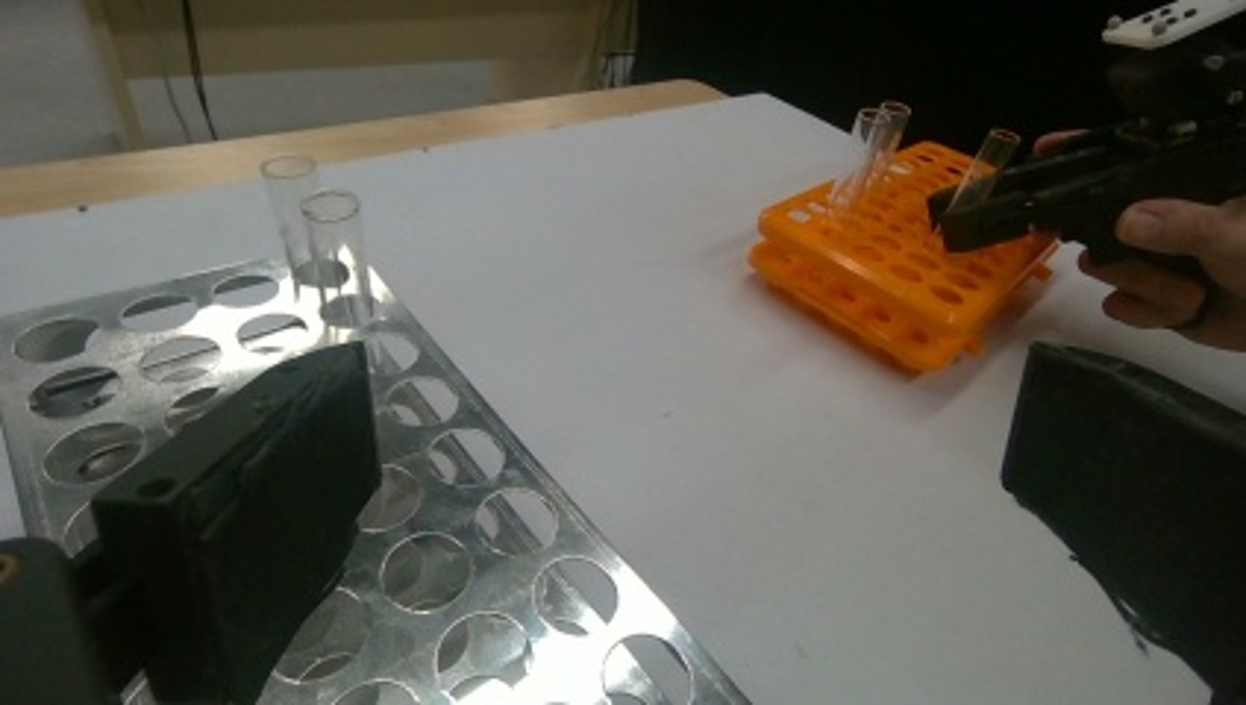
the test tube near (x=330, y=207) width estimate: 13 millimeters
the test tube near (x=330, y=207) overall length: 42 millimeters
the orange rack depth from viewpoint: 332 millimeters
